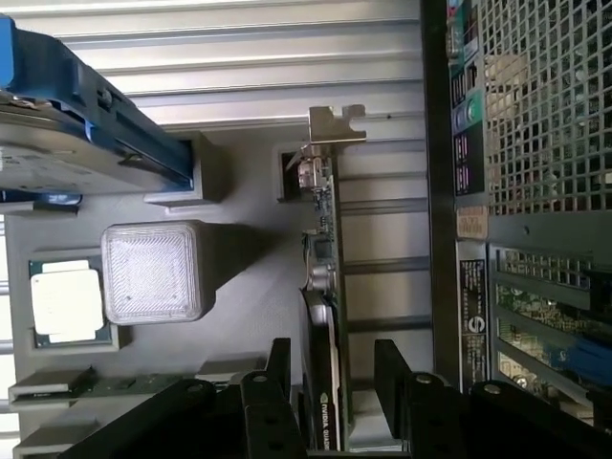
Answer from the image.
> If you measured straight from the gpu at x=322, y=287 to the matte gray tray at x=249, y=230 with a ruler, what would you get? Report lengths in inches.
3 in
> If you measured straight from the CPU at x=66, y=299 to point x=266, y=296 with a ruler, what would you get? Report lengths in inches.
5 in
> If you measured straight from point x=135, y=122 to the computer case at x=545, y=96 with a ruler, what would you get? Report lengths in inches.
6 in
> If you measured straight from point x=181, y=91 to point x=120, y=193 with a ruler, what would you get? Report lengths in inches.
3 in
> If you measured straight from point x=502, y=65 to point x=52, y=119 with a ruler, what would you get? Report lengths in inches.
7 in
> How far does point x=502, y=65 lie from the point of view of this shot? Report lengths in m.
0.17 m
